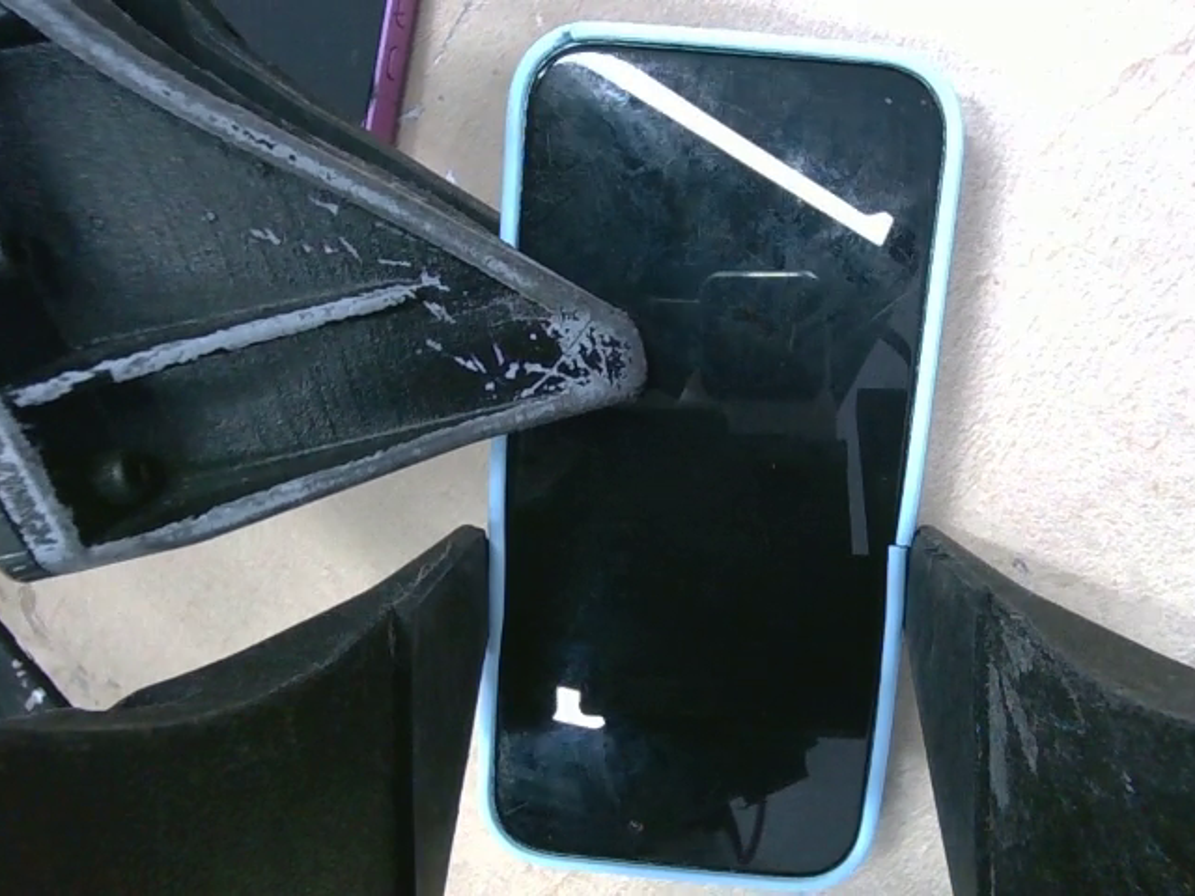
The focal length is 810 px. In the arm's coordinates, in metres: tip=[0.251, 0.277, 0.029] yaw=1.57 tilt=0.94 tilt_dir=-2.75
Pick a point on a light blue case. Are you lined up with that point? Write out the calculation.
Light blue case: at (546, 859)
Where the gripper would land, going straight down: (699, 543)
Gap right in the picture ≈ -0.025 m
Gap up in the picture ≈ -0.059 m
Picture right, in the arm's axes = (cos(yaw), sin(yaw)) = (cos(1.57), sin(1.57)) = (0.001, 1.000)
Picture up, in the arm's axes = (-sin(yaw), cos(yaw)) = (-1.000, 0.001)
Move = gap right · picture right + gap up · picture up = -0.025 · (0.001, 1.000) + (-0.059) · (-1.000, 0.001) = (0.059, -0.025) m
Goal = tip + move = (0.251, 0.277) + (0.059, -0.025) = (0.310, 0.252) m
Distance to move = √(0.059² + (-0.025)²) = 0.064 m
Lined up (within 0.02 m)? 0.064 ≥ 0.02, so no
